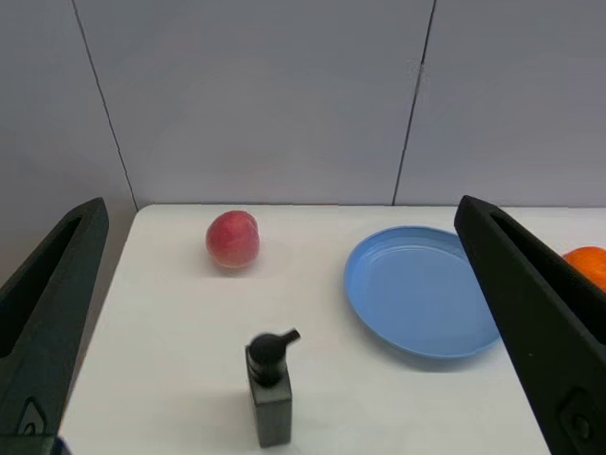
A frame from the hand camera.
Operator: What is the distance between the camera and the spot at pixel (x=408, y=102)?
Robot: Approx. 59.6 centimetres
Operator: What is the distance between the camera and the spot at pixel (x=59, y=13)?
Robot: Approx. 50.1 centimetres
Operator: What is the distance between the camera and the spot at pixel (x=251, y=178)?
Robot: Approx. 68.2 centimetres
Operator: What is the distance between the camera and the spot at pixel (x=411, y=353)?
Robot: Approx. 53.9 centimetres
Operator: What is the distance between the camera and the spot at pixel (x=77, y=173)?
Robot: Approx. 67.0 centimetres
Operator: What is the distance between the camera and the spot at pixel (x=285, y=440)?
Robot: Approx. 45.8 centimetres
